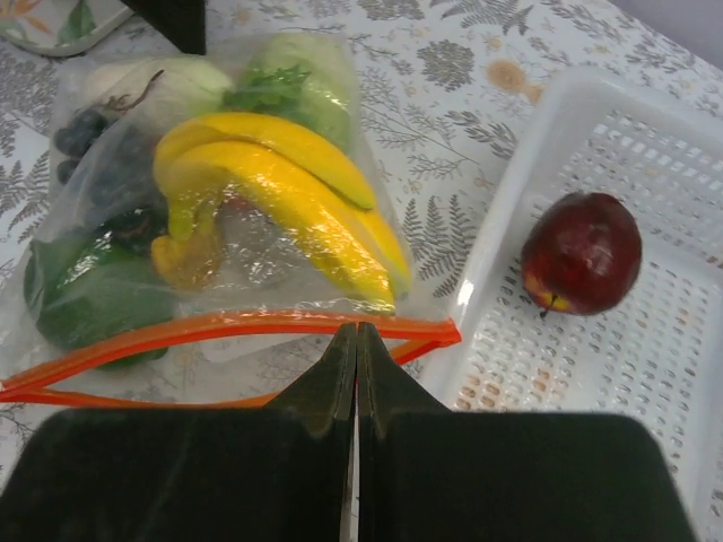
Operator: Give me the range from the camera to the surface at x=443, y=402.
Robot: 31.5 centimetres
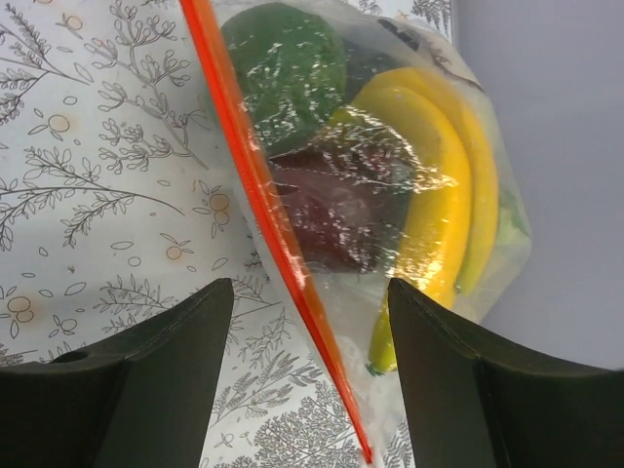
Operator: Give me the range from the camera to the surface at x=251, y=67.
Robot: 16.4 centimetres
